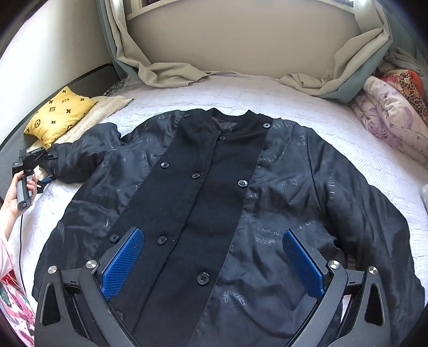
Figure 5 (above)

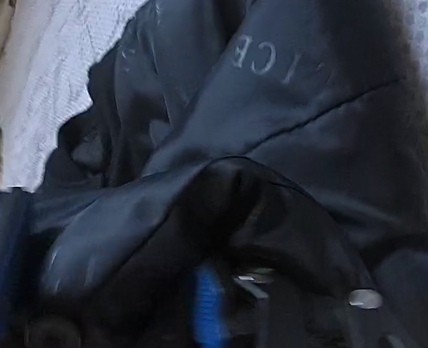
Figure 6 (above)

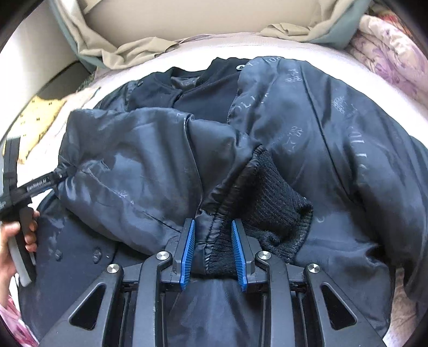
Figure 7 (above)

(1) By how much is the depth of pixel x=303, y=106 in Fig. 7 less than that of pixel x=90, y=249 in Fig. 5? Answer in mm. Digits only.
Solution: 60
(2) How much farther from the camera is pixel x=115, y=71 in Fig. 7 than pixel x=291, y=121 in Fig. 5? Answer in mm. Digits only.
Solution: 283
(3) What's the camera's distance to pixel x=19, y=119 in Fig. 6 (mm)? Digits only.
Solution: 617
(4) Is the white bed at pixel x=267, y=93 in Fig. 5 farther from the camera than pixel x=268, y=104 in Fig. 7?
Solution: Yes.
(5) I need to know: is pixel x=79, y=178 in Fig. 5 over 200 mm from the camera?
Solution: Yes.
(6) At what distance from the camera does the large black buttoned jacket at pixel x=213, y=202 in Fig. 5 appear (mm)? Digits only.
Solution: 243
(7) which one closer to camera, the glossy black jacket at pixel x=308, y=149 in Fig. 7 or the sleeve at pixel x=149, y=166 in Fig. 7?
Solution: glossy black jacket
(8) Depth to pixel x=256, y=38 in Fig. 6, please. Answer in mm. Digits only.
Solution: 123
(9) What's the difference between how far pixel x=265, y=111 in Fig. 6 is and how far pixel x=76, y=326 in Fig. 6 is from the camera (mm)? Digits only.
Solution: 42
